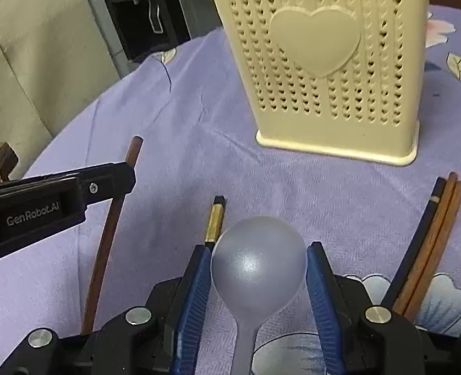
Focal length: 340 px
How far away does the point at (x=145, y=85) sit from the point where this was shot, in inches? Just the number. 16.7
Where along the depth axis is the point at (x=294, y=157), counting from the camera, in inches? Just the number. 10.3
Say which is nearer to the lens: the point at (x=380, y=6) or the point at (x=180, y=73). point at (x=380, y=6)
